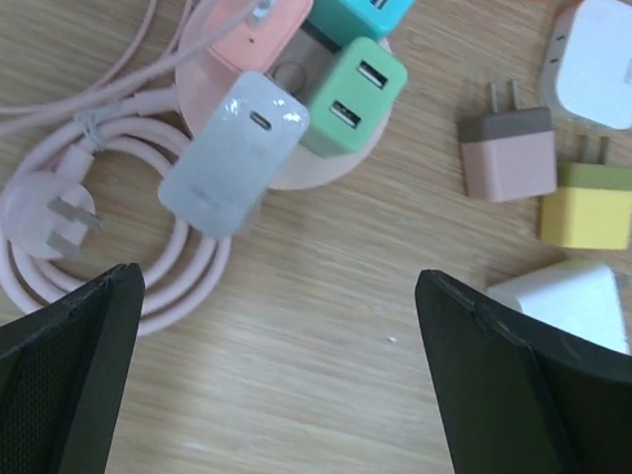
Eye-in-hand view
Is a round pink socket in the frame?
Yes.
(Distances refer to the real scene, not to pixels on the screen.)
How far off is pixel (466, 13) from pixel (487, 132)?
71 mm.
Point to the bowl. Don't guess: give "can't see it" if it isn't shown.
can't see it
